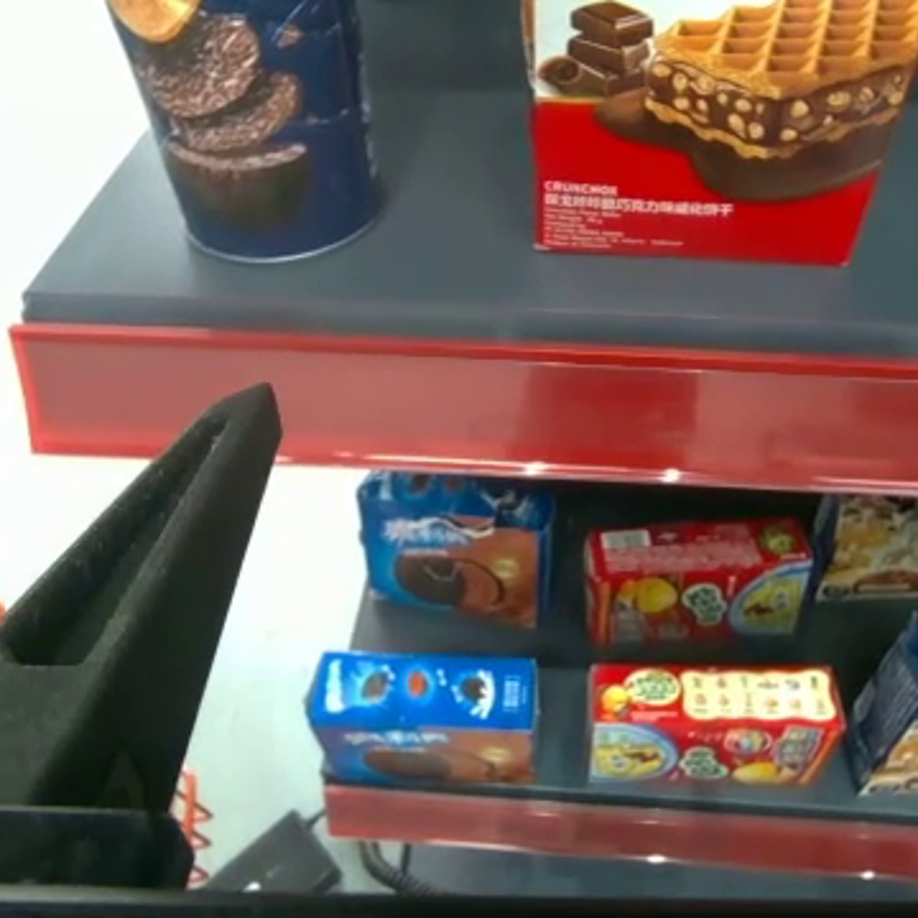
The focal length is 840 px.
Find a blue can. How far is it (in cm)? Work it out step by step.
Pixel: (258, 128)
Endpoints: (155, 135), (363, 108)
Span in the image = sqrt((363 - 155)**2 + (135 - 108)**2) = 210 px
True span ~ 6.0 cm
Distance from the camera = focal length * true span / span in the image = 840 * 6.0 / 210 = 24.0 cm
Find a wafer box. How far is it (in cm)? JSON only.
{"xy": [730, 128], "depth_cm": 22.8}
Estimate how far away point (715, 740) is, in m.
0.51
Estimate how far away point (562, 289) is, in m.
0.25
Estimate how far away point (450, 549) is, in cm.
59.8
